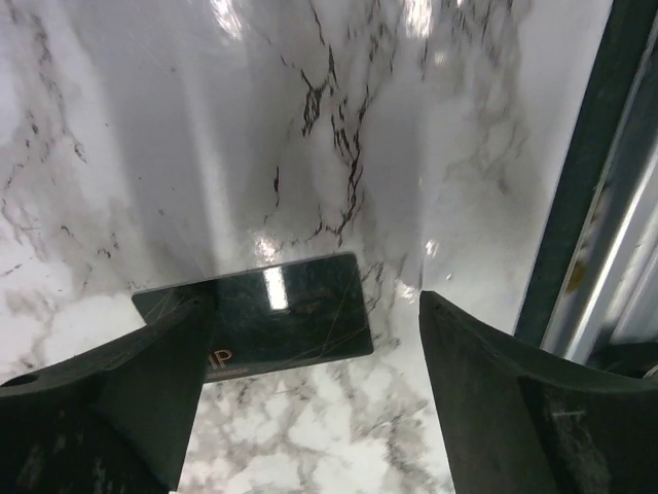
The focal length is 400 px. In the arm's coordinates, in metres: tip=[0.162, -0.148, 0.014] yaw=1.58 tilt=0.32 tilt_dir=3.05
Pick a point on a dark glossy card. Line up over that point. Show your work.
Dark glossy card: at (278, 309)
Where the gripper would land: (316, 293)
Error right in the image ≈ -0.015 m
Error up in the image ≈ -0.007 m
Image right, in the arm's axes = (cos(yaw), sin(yaw)) = (cos(1.58), sin(1.58)) = (-0.009, 1.000)
Image up, in the arm's axes = (-sin(yaw), cos(yaw)) = (-1.000, -0.009)
Move = error right × image right + error up × image up = -0.015 × (-0.009, 1.000) + (-0.007) × (-1.000, -0.009) = (0.007, -0.015) m
Target = tip + move = (0.162, -0.148) + (0.007, -0.015) = (0.169, -0.163) m
Length of the move = √(0.007² + (-0.015)²) = 0.017 m
Lined up before moving (within 0.02 m)? 0.017 < 0.02, so yes
